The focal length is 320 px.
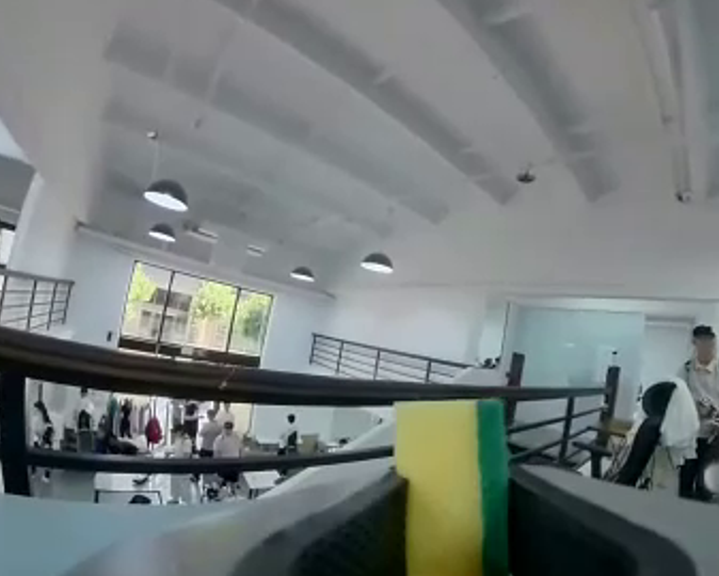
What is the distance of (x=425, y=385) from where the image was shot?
1.116 metres

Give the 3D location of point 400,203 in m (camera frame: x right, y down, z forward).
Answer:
(0.635, -1.401, 5.274)

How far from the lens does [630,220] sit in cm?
319.0

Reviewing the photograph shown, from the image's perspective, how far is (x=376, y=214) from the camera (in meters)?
5.966

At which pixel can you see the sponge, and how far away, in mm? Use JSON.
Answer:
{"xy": [453, 517], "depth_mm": 85}

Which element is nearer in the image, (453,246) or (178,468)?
(178,468)

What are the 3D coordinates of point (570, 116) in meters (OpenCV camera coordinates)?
(2.088, -1.879, 2.694)

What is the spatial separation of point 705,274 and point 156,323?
353.27 inches

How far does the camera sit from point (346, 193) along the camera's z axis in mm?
5463

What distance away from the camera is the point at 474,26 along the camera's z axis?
208.5 centimetres

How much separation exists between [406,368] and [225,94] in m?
4.993

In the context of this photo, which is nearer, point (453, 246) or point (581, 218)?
point (581, 218)

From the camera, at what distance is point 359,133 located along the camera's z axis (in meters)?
4.132

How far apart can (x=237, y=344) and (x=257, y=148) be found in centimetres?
433.2

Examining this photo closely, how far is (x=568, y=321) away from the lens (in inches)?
178.10

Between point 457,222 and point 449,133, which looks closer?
point 449,133

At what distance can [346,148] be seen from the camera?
4.586 m

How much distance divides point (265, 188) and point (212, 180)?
100.4 cm
